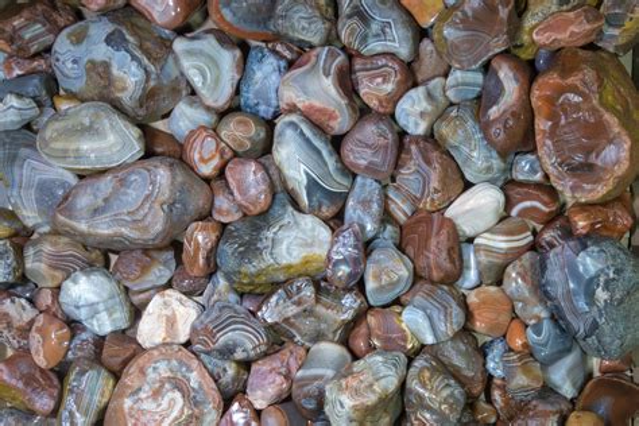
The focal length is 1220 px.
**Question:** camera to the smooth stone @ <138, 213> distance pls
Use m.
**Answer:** It's 0.483 metres away.

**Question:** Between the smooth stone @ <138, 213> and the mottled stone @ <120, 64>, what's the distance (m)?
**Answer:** About 0.060 metres apart.

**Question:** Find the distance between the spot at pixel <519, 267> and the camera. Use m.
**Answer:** I'd estimate 0.475 metres.

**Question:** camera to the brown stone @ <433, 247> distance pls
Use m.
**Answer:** I'd say 0.477 metres.

